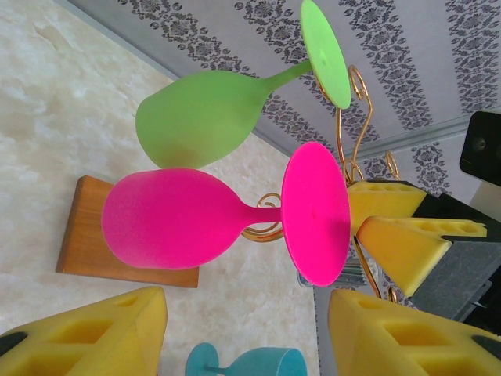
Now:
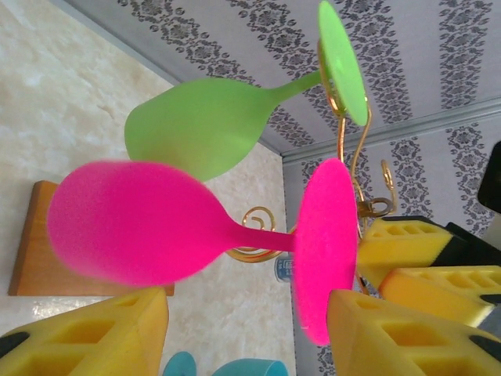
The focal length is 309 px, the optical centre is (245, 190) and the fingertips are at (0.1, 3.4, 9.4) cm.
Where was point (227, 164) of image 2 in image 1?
[226, 150]
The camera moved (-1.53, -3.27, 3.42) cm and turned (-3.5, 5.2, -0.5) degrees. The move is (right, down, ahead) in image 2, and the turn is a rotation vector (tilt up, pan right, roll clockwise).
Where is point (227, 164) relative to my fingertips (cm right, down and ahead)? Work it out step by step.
In image 1: (226, 150)
Lens distortion: small
Without the rotation = (226, 150) rotated by (3.5, -5.2, 0.5) degrees = (198, 130)
Disparity in y = 130 - 164 = -34 px
Pixels from centre = 130 - 190 = -60 px
Depth = (focal length * move down - pixels from centre * move ahead) / disparity = (309 * (-3.27) - (-60) * 3.42) / (-34) = (-1010.43 - (-205.2)) / (-34) = -805.23 / (-34) = 23.7 cm
Right of the camera = (x - centre x) * depth / focal length = (227 - 245) * 23.7 / 309 = -1.4 cm
Down from the camera = (y - centre y) * depth / focal length = (164 - 190) * 23.7 / 309 = -2.0 cm
From the fingertips = (right, down, depth) - fingertips = (-1.4, -2.0, 23.7) - (0.1, 3.4, 9.4) = (-1.5, -5.4, 14.3) cm
Would closing now pinch that exact spot? no
